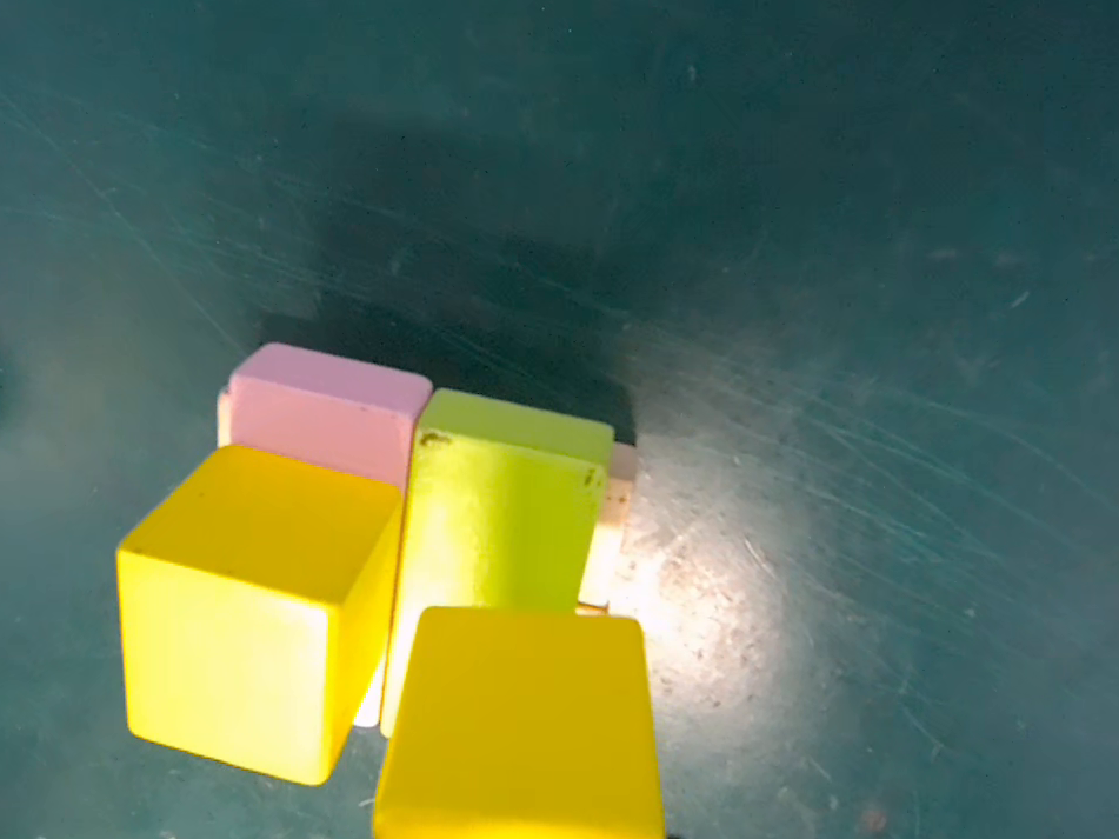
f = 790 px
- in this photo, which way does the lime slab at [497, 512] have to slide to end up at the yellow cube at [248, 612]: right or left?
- Left.
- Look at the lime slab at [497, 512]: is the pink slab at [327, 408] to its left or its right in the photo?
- Left.
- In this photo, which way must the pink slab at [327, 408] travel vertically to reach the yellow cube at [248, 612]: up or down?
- Down.
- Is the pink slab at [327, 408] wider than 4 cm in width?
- No.
